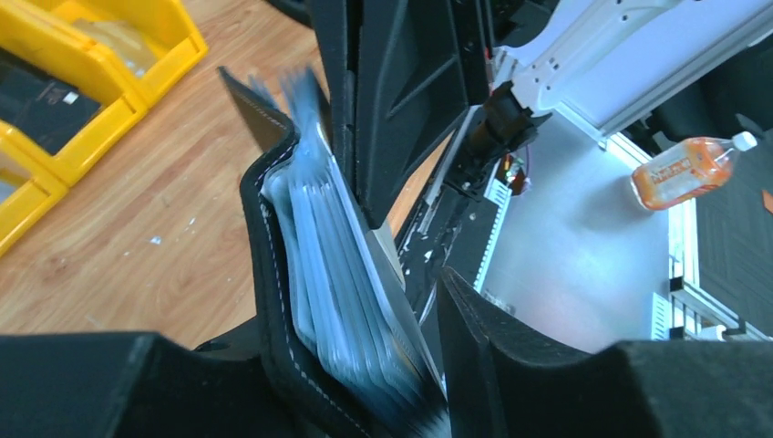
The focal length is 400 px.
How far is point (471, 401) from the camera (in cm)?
7.2
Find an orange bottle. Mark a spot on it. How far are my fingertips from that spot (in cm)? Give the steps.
Where the fingertips would meet: at (391, 272), depth ≈ 14.9 cm
Orange bottle: at (691, 169), depth ≈ 72.1 cm
Forward = object depth - fingertip depth = 72.1 - 14.9 = 57.2 cm
Right of the fingertips ≈ 55.3 cm
Down from the fingertips ≈ -11.8 cm
Total distance = √(forward² + right² + down²) = √(57.2² + 55.3² + (-11.8)²) = 80.4 cm
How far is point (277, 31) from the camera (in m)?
0.602
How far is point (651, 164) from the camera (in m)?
0.800
